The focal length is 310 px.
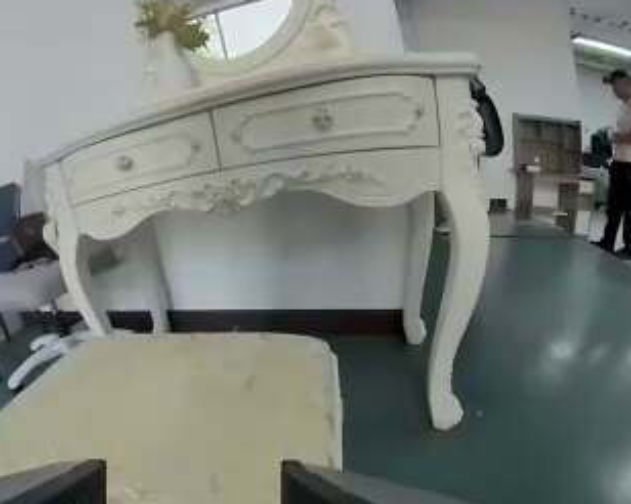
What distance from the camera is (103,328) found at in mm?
697

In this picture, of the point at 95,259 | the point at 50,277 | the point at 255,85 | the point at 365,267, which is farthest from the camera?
the point at 365,267

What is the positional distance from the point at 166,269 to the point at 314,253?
21.59 inches

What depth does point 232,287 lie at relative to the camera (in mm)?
1094

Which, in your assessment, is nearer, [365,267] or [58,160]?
[58,160]

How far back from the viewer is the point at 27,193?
3.004 feet

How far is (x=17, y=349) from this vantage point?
91.9cm

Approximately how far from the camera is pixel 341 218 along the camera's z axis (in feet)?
3.328

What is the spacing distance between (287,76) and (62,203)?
0.581 m

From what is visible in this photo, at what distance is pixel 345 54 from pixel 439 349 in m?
0.786

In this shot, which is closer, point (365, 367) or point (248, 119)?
point (248, 119)

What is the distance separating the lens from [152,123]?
0.548 m

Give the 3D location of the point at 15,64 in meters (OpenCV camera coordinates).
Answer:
(-1.132, -0.900, 0.840)

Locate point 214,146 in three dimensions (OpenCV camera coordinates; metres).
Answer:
(-0.179, -0.206, 0.568)

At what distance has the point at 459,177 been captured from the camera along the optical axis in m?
0.571

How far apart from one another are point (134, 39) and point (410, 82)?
0.920 meters

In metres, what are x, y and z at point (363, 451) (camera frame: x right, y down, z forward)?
(0.138, 0.438, 0.647)

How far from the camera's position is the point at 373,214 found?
1.007 metres

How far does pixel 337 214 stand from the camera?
3.321 feet

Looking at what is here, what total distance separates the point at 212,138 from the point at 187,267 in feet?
2.100

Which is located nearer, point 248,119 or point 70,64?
point 248,119

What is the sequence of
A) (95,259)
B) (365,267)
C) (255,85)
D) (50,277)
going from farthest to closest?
(365,267) → (95,259) → (50,277) → (255,85)

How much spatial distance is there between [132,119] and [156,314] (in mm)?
758
